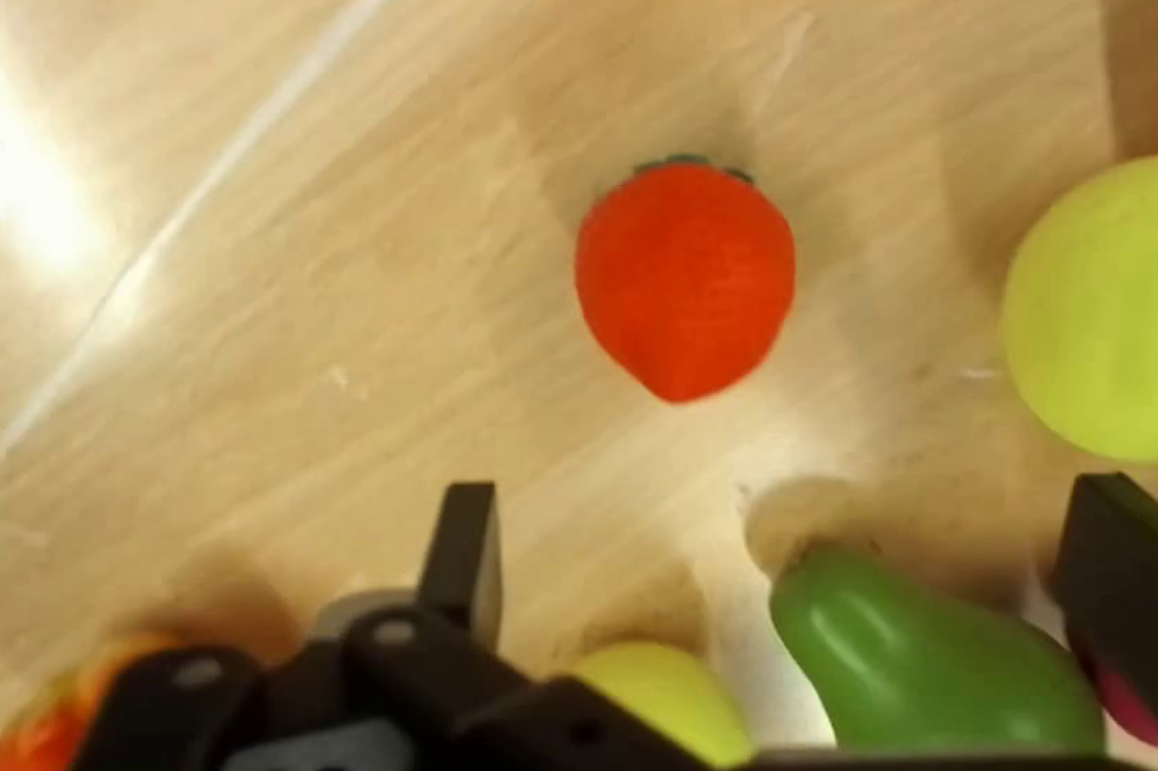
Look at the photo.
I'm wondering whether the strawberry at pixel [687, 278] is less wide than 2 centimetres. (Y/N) N.
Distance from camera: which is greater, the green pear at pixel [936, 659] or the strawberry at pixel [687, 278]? Probably the green pear.
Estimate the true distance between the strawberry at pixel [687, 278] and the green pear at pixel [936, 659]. Close to 11.3 centimetres.
